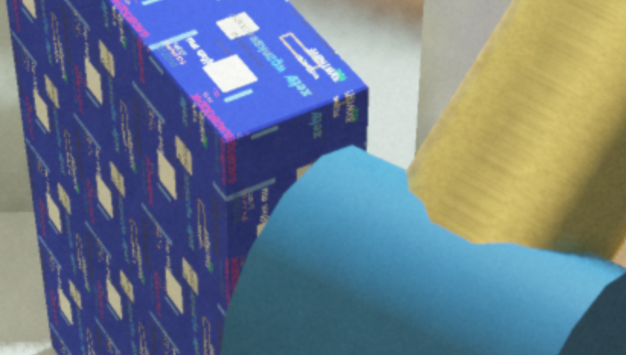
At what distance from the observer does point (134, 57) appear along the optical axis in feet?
2.147

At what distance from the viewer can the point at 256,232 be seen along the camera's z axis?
0.642 metres

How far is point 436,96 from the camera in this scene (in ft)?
3.201

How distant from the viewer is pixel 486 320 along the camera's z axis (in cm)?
39.4

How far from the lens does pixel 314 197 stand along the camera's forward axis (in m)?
0.417

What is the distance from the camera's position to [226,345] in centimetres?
42.0

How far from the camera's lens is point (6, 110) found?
93.8 cm
